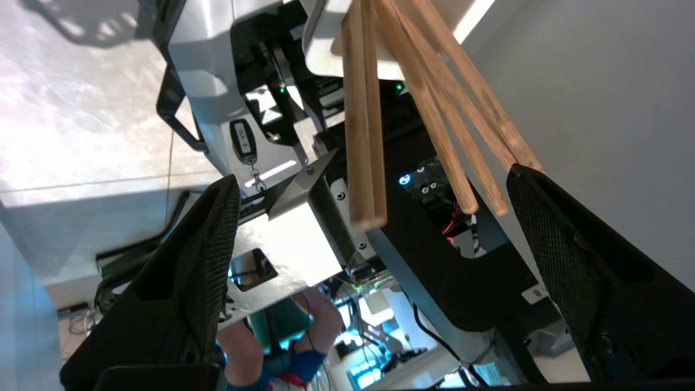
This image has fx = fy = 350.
Q: Straight-line distance, the surface at [206, 138] to the chopsticks at [364, 136]?
A: 0.565 meters
Q: How big is the depth gap between the surface at [274, 124] and the chopsticks at [364, 136]?
A: 0.560 meters
Q: In this picture, how far from the camera is the surface at [68, 340]?
A: 1.469 meters
Q: At what distance from the camera does the surface at [304, 96] appear?
A: 0.648 meters
Q: what depth is the surface at [264, 112] at
A: 0.637 meters
Q: Q: distance between the surface at [264, 112] and the surface at [68, 340]?
A: 1.507 meters
